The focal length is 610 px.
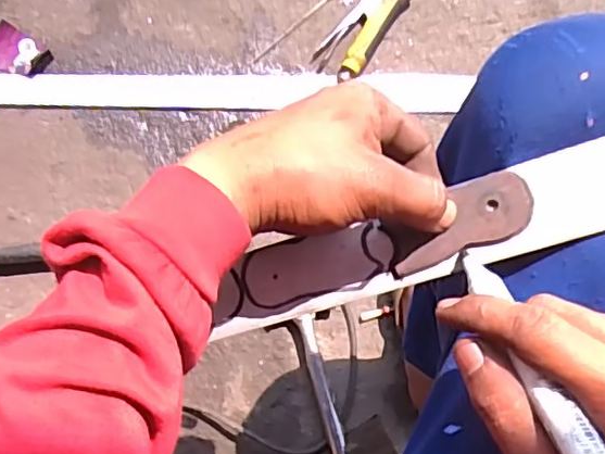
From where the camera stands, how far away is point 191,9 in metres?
0.737

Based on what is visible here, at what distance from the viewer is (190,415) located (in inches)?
26.37

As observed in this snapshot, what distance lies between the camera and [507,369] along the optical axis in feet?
0.821

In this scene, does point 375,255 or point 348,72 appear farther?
point 348,72

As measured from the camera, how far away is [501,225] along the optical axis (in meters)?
0.293

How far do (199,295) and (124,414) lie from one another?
0.053 m

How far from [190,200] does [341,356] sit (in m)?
0.501

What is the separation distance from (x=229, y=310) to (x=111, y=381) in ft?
0.352

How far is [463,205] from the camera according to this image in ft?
0.972

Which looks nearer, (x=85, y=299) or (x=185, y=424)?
(x=85, y=299)

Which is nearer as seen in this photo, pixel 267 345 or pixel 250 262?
pixel 250 262

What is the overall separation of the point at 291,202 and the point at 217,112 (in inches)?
19.84

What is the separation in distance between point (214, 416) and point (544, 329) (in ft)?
1.660

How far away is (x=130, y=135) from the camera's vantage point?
0.712 meters

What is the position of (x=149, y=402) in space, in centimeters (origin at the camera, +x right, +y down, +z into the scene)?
(-5.7, 6.6, 21.8)

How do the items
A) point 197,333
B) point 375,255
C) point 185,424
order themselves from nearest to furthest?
point 197,333, point 375,255, point 185,424

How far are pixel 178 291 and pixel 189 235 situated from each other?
2.2cm

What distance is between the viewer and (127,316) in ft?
0.689

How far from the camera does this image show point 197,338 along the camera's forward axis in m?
0.240

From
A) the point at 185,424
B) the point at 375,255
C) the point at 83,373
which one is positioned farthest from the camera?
the point at 185,424

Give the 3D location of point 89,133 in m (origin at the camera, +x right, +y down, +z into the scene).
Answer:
(-0.255, -0.112, 0.704)

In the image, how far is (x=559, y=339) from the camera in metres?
0.238

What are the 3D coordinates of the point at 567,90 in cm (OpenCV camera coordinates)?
(11.6, -6.0, 29.3)
